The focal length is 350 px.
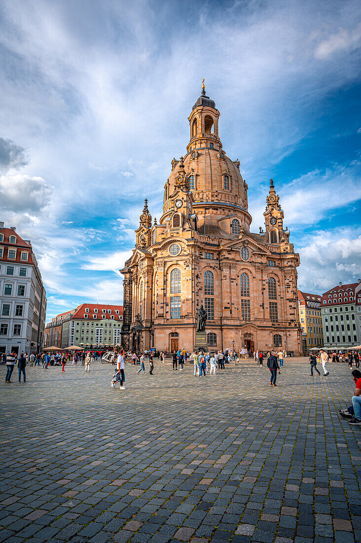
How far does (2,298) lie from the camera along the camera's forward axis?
53.8 metres

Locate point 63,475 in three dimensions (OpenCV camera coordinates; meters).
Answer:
(-1.98, 3.46, 5.91)

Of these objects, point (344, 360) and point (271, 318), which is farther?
point (271, 318)

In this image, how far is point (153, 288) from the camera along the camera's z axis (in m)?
63.8

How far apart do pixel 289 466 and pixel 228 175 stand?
70.8m

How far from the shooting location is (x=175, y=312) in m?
57.4

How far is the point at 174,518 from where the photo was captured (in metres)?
4.45

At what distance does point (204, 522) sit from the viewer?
436 centimetres

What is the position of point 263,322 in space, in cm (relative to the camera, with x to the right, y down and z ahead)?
(1515, 930, 6334)

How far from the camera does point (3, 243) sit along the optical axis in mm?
55594

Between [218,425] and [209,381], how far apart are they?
1276cm

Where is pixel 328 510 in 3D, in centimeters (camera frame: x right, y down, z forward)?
(198, 319, 465)

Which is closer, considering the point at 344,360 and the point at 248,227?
the point at 344,360

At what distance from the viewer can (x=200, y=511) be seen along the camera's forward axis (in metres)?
4.63

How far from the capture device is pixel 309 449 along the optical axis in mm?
7145

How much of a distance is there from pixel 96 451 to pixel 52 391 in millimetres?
11063

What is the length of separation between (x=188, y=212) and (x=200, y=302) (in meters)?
16.4

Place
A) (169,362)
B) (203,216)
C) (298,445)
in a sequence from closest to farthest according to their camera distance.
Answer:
(298,445) < (169,362) < (203,216)

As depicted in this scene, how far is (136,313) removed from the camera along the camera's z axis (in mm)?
68312

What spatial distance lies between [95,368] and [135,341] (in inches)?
1106

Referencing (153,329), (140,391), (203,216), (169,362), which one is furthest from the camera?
(203,216)

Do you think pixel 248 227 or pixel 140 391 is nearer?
pixel 140 391

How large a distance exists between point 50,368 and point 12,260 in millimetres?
23593
